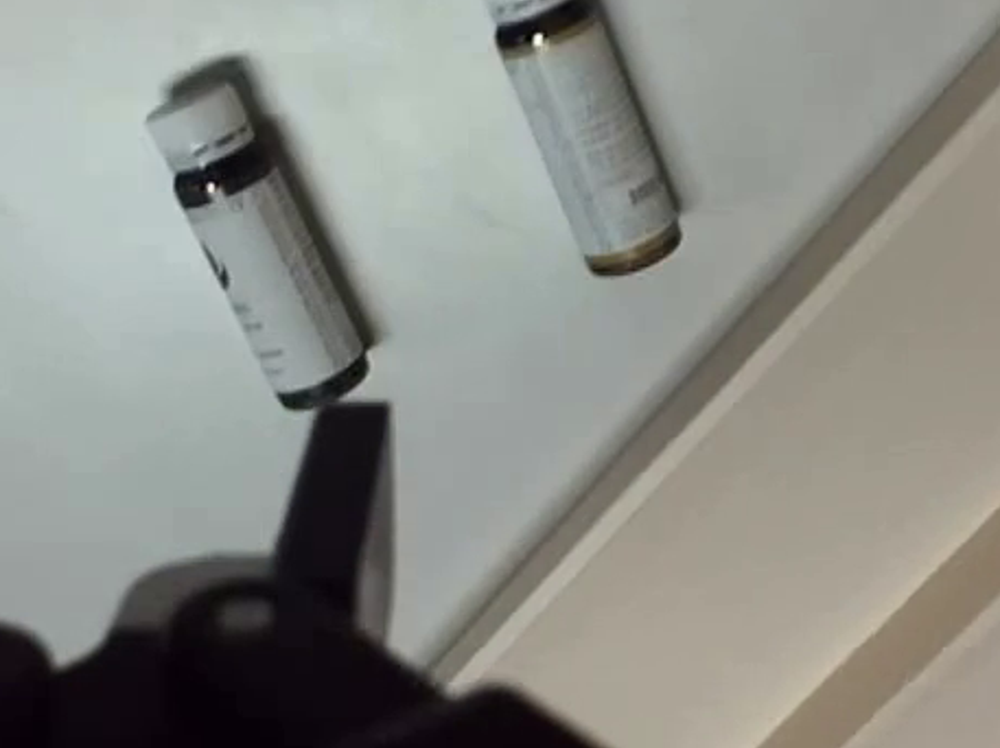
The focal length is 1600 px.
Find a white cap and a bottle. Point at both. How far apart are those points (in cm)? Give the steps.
White cap: at (198, 123), depth: about 35.9 cm
Bottle: at (235, 200), depth: about 36.3 cm
Gap across the image: about 1.9 cm
Depth gap = 36.3 - 35.9 = 0.4 cm
Distance = sqrt(gap across the image^2 + depth gap^2) = sqrt(1.9^2 + 0.4^2) = 1.9 cm
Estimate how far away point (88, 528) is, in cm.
41.9
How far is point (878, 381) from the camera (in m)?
0.40
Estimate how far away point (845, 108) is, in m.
0.38
